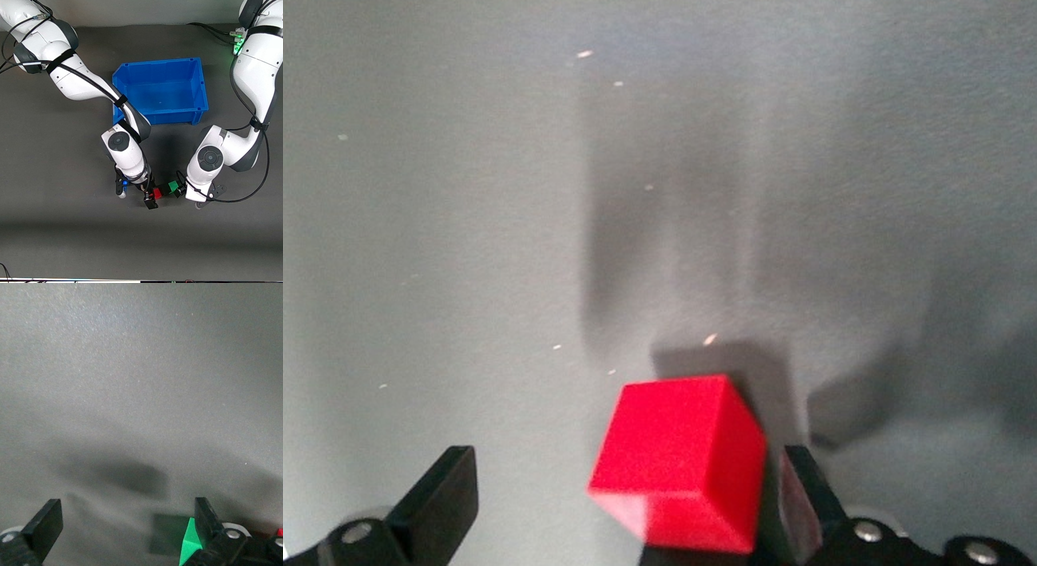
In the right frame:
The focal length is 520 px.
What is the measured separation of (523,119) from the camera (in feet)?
0.501

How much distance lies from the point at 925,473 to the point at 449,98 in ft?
0.589

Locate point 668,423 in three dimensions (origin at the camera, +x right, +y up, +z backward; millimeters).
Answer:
(2, -36, -133)

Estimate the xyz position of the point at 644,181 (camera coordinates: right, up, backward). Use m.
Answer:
(-0.004, 0.028, -0.145)

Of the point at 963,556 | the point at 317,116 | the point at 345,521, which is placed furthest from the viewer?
the point at 345,521

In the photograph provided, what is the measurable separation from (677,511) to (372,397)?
18.1cm

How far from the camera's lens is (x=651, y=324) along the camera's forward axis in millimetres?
162

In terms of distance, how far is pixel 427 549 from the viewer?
11.8 centimetres

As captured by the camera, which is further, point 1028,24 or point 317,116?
point 317,116

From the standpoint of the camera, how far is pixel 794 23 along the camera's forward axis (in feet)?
0.381

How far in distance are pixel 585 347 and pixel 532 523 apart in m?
0.103

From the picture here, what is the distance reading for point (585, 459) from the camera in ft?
0.647

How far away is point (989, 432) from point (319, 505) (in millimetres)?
350

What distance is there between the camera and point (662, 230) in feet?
0.487

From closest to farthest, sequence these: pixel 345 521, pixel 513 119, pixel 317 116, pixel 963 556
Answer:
pixel 963 556 < pixel 513 119 < pixel 317 116 < pixel 345 521

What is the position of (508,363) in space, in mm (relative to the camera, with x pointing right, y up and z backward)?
(-57, -30, -194)

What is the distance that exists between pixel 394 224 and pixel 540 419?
92 mm

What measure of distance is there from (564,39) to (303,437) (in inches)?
10.64

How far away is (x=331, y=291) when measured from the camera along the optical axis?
0.222 metres

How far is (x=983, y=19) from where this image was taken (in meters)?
0.103

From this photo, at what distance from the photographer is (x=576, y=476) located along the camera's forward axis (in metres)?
0.203

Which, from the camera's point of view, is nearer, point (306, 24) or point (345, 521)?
point (306, 24)
